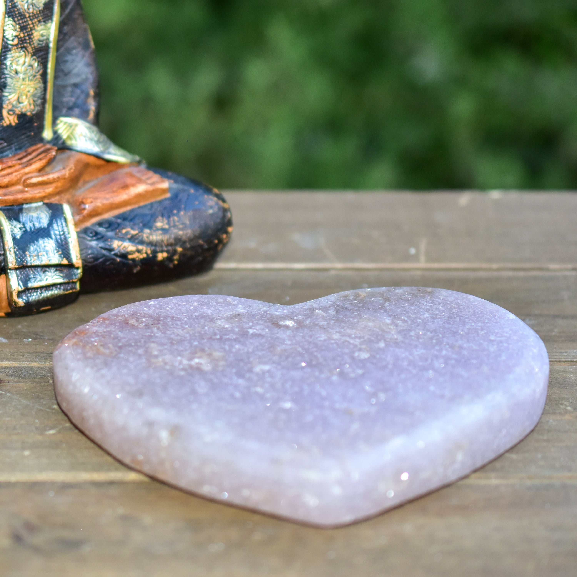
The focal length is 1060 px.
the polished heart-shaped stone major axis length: 128 mm.
